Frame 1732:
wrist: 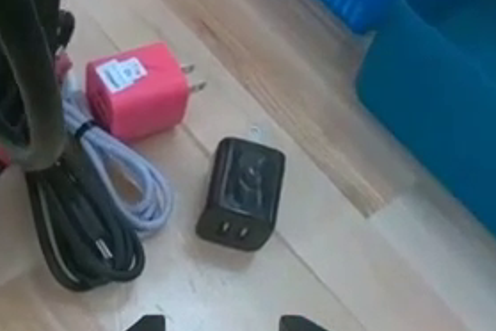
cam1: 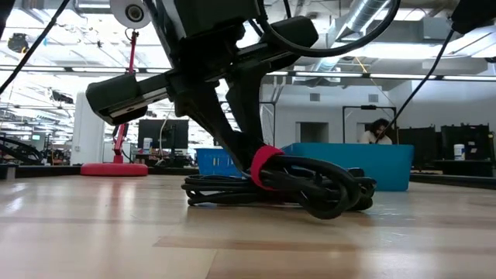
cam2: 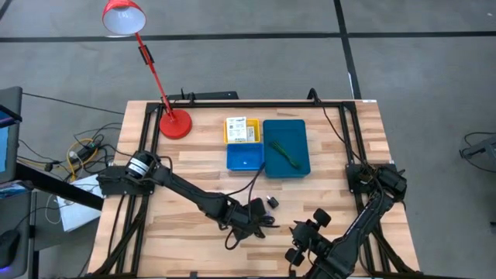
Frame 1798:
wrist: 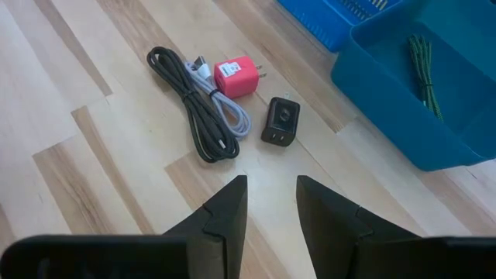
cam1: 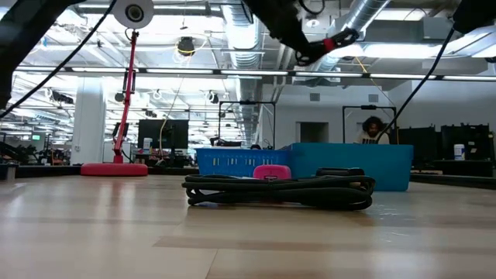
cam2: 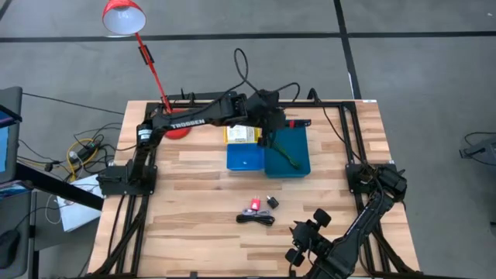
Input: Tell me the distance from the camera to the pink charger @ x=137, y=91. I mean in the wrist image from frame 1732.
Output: It's about 0.259 meters away.
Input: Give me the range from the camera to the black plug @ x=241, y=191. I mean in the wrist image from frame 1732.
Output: Maybe 0.246 meters.
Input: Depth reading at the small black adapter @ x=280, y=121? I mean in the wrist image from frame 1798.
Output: 0.247 meters, roughly.
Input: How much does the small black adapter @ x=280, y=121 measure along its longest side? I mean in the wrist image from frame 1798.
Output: It comes to about 0.047 meters.
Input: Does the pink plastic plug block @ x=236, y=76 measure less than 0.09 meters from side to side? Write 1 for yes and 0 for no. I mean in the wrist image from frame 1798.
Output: 1
